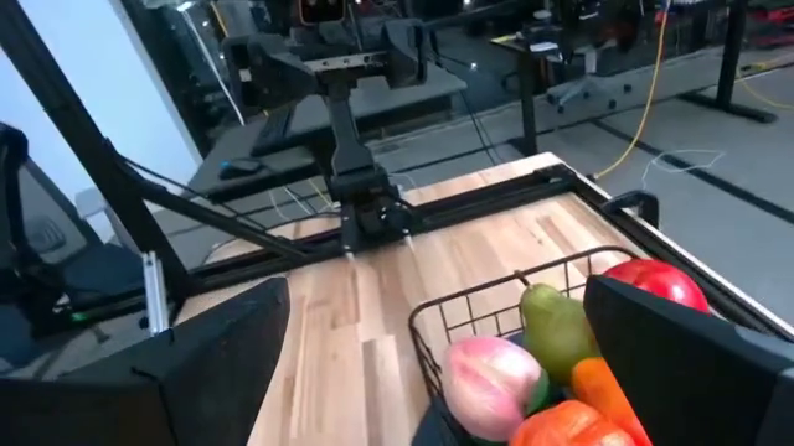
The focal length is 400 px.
The vertical direction in the image that takes the gripper away from the orange pepper at 593,383 is up.
Side of the gripper the orange pepper at 593,383 is on (as seen in the image): right
The direction the pear at 558,333 must move sideways to be horizontally centred in the image is left.
